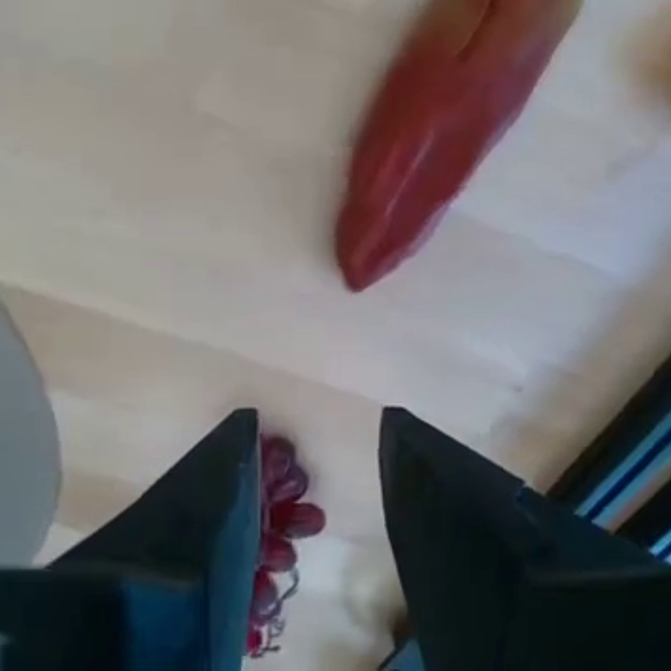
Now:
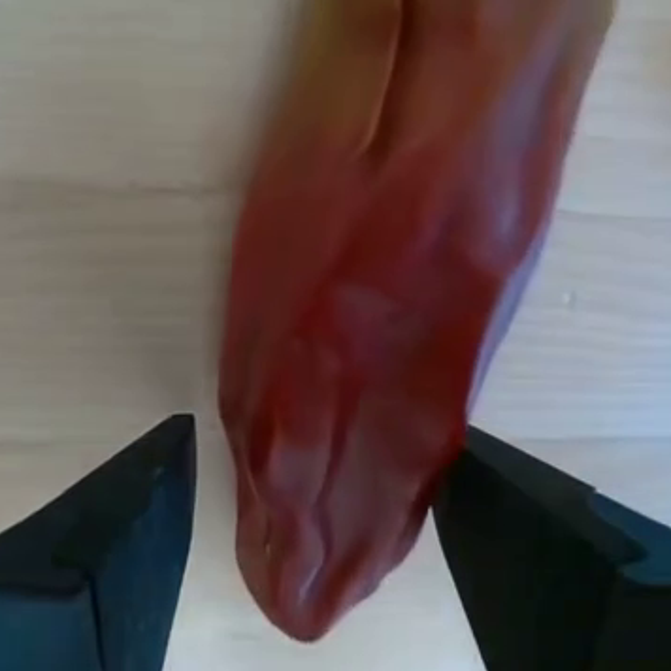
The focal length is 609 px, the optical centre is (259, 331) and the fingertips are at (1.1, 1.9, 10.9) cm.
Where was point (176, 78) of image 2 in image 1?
out of view
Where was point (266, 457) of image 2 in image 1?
[374, 180]
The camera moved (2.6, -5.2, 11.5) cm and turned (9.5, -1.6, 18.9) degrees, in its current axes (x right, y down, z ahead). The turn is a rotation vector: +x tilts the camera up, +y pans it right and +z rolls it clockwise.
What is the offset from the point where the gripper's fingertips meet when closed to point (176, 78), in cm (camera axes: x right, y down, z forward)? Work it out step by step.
Same point in image 1: out of view, so can't triangulate
Estimated depth: about 9.5 cm
Right of the camera = (x - centre x) * depth / focal length = (176 - 259) * 9.5 / 609 = -1.3 cm
Down from the camera = (y - centre y) * depth / focal length = (78 - 331) * 9.5 / 609 = -3.9 cm
From the fingertips = (right, down, depth) - fingertips = (-1.3, -3.9, 9.5) - (1.1, 1.9, 10.9) = (-2.4, -5.8, -1.4) cm
Between the fingers? no
